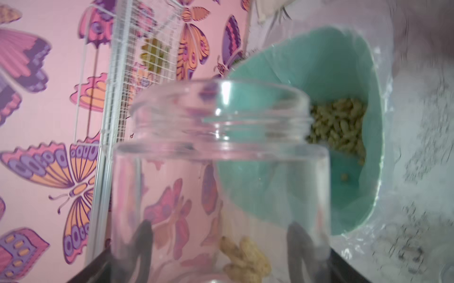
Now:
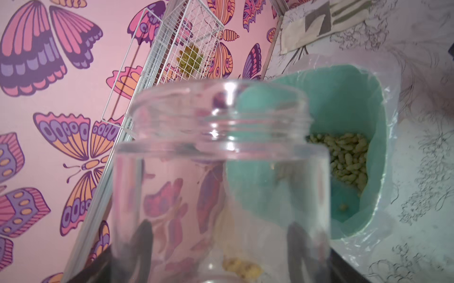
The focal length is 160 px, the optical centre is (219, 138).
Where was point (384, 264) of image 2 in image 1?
[391, 227]
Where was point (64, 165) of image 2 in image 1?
[50, 197]
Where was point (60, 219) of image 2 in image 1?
[62, 250]
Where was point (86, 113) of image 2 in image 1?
[58, 138]
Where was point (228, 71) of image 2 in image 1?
[205, 55]
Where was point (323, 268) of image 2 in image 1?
on the gripper
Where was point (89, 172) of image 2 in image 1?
[80, 198]
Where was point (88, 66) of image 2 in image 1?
[44, 88]
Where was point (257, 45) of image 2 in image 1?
[232, 17]
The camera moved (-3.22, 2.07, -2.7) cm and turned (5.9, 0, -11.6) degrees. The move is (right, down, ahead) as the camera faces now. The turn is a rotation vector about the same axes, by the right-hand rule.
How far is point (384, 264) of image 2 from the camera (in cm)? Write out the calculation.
In image 1: (391, 227)
Lens distortion: small, but non-square pixels can throw off triangulation
Depth: about 30.0 cm
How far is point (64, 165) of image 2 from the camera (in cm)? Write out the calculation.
In image 1: (50, 197)
Lens distortion: small
Without the rotation = (50, 197) rotated by (-5.9, 0, 11.6) degrees = (34, 179)
Disparity in x = 34 - 64 = -30 px
Pixels from centre = 34 - 219 = -185 px
Depth = (focal length * move right - pixels from centre * move ahead) / disparity = (160 * (-3.22) - (-185) * (-2.7)) / (-30) = (-515.2 - 499.5) / (-30) = -1014.7 / (-30) = 33.8 cm
